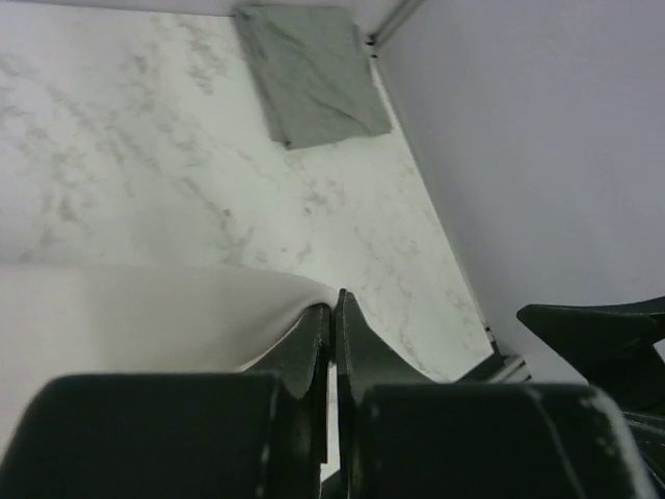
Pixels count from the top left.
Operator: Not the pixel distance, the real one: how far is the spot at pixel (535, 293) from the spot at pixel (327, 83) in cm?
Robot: 53.2 cm.
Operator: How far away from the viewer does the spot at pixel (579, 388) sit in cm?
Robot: 3.4 cm.
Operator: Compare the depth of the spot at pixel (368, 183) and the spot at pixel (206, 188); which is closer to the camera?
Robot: The spot at pixel (206, 188).
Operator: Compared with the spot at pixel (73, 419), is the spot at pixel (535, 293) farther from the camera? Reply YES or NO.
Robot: YES.
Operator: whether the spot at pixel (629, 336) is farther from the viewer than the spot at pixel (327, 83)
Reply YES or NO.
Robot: NO.
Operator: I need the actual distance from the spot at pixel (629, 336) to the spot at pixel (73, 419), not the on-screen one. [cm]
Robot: 32.5 cm.
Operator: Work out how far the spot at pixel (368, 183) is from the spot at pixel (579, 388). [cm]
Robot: 69.9 cm.
